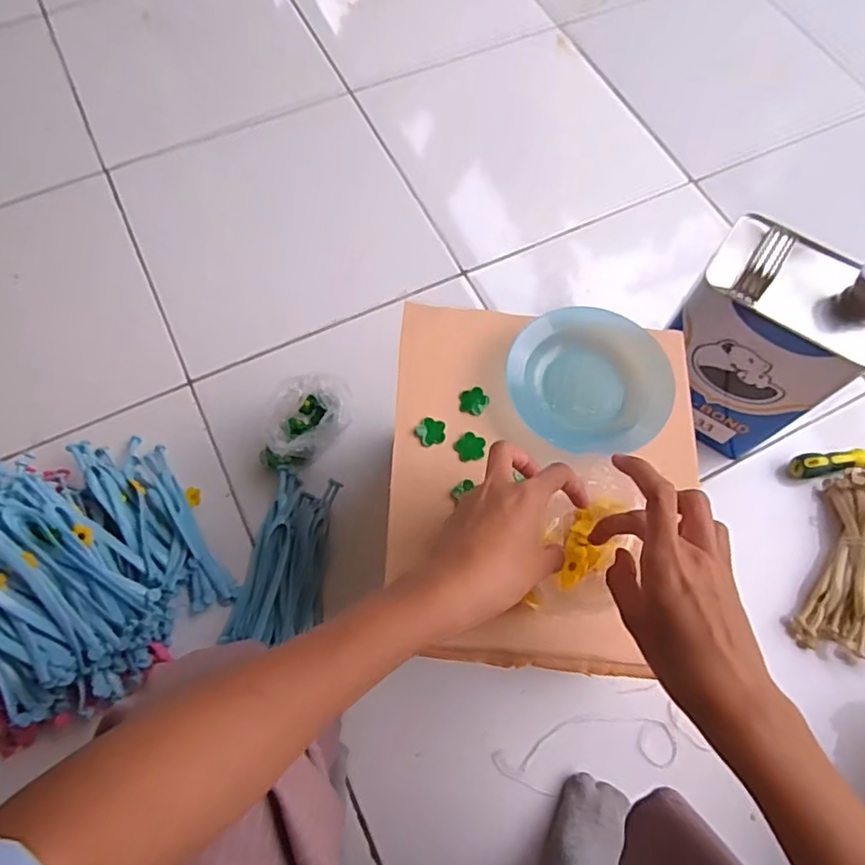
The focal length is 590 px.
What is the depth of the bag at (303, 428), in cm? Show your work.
Opposite edges: (303, 376), (303, 468)
Real size ≈ 10.9 cm
Size in the image = 468 - 376 = 92 px
Depth = focal length × real size / size in the image = 590 × 10.9 / 92 = 69.9 cm
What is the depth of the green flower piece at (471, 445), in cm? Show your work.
Opposite edges: (453, 445), (486, 445)
Real size ≈ 2.6 cm
Size in the image = 486 - 453 = 33 px
Depth = focal length × real size / size in the image = 590 × 2.6 / 33 = 46.5 cm
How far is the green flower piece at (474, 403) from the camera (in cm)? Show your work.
Opposite edges: (458, 401), (489, 401)
Real size ≈ 2.5 cm
Size in the image = 489 - 458 = 31 px
Depth = focal length × real size / size in the image = 590 × 2.5 / 31 = 47.6 cm
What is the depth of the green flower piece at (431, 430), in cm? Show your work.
Opposite edges: (413, 431), (445, 431)
Real size ≈ 2.6 cm
Size in the image = 445 - 413 = 32 px
Depth = focal length × real size / size in the image = 590 × 2.6 / 32 = 47.9 cm
